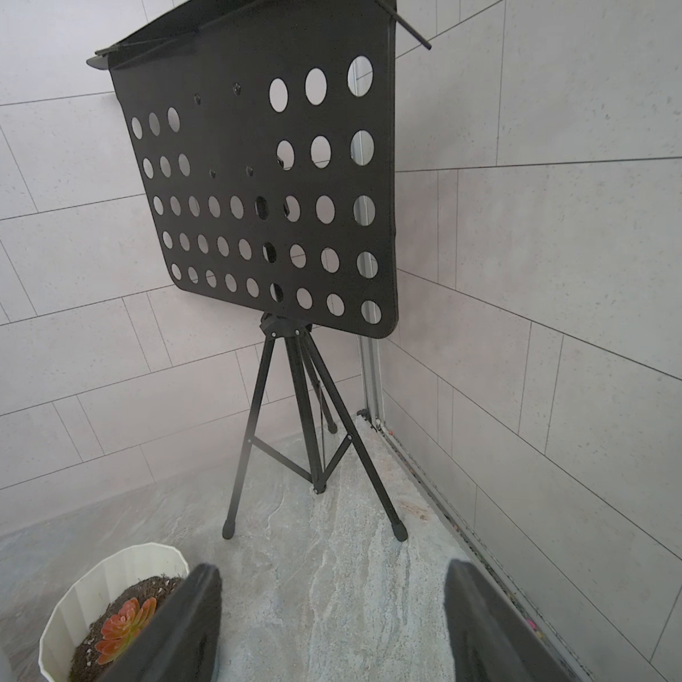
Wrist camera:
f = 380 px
Lateral offset, tool tip to the music stand at pixel <254, 86> in centimeters?
=> Left 7.4 cm.
For this image, determine the depth of the music stand at pixel <254, 86>. (in centimeters)
=> ~34.8 cm.
